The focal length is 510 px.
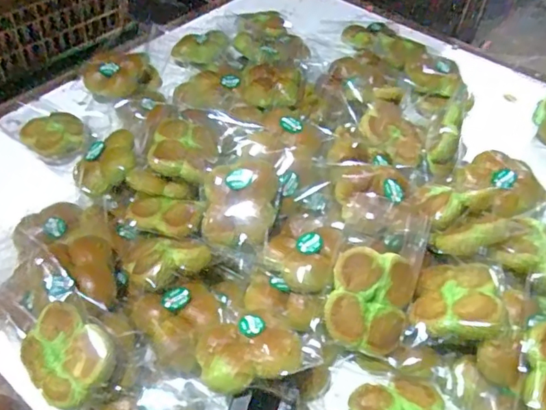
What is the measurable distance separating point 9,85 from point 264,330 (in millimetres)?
795

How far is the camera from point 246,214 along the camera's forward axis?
685mm

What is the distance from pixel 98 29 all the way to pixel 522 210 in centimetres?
92.1

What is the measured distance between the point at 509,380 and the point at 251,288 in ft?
1.08

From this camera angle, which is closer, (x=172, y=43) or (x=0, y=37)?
(x=0, y=37)

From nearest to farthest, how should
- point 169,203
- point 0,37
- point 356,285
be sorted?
point 356,285
point 169,203
point 0,37

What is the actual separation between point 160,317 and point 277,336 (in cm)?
16.8

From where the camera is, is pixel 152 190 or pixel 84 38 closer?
pixel 152 190

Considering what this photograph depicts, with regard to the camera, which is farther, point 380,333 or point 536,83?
point 536,83

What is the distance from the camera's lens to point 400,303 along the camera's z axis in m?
0.66

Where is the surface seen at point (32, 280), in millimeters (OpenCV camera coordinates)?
(-335, 105, 695)

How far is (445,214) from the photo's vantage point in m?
0.74

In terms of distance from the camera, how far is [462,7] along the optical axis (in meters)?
1.66

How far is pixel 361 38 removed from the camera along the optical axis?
48.99 inches

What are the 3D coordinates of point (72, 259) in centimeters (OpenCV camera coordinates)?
(-26.3, 7.1, 65.7)

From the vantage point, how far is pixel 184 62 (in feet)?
3.55

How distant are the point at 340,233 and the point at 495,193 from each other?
23.7 cm

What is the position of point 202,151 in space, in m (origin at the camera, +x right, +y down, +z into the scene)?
(-0.108, -0.081, 0.778)

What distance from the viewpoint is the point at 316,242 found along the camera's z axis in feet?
2.24

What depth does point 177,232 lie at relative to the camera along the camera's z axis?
0.72 m

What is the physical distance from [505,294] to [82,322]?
0.52 metres

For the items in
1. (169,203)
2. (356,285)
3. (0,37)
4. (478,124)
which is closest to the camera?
(356,285)

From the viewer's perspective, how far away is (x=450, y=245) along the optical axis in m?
0.71
